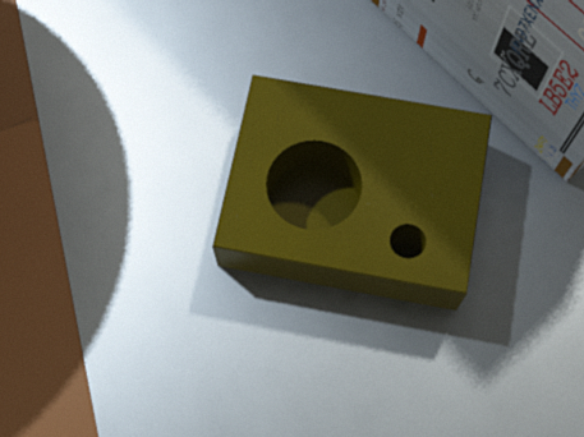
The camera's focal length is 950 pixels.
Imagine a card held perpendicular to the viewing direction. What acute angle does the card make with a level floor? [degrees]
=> about 19 degrees
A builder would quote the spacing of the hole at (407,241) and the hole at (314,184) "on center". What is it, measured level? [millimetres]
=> about 36 millimeters
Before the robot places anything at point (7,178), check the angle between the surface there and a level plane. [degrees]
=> about 0 degrees
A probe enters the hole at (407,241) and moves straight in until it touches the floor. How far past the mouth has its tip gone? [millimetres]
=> about 20 millimeters
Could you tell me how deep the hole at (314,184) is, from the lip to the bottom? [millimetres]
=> about 20 millimeters
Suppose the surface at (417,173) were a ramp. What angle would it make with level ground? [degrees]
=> about 0 degrees
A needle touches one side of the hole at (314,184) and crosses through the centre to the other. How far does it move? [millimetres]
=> about 32 millimeters
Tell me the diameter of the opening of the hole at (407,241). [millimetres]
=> about 12 millimeters
